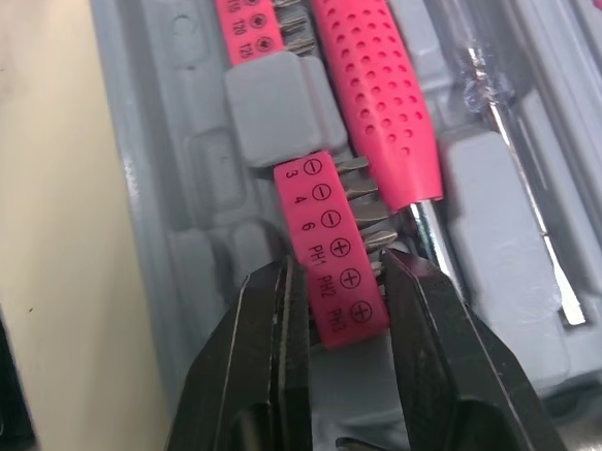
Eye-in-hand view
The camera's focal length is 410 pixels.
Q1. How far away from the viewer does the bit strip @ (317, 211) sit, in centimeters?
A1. 10 cm from the camera.

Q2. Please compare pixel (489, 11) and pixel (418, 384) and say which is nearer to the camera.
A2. Pixel (418, 384) is in front.

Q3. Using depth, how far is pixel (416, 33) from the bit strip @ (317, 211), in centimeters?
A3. Best guess: 6 cm.

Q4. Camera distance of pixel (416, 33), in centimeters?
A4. Approximately 12 cm.

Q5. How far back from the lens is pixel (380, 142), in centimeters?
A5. I'd estimate 10 cm.

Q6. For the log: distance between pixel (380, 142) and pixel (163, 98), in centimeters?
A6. roughly 7 cm

